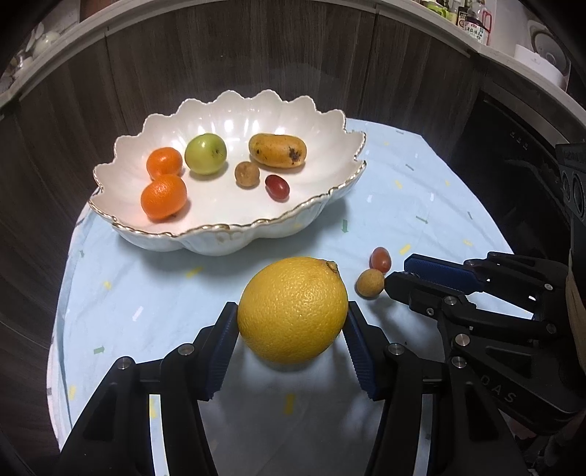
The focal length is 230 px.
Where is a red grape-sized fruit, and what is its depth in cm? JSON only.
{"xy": [379, 258], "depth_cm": 17.6}
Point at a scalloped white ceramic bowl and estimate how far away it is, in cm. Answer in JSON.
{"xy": [222, 217], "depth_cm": 20.4}
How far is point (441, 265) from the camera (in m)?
0.122
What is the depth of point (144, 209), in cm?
17.3
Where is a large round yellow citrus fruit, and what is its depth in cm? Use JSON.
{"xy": [293, 306], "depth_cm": 9.2}
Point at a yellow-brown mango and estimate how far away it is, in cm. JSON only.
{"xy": [271, 149], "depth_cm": 22.6}
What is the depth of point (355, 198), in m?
0.237
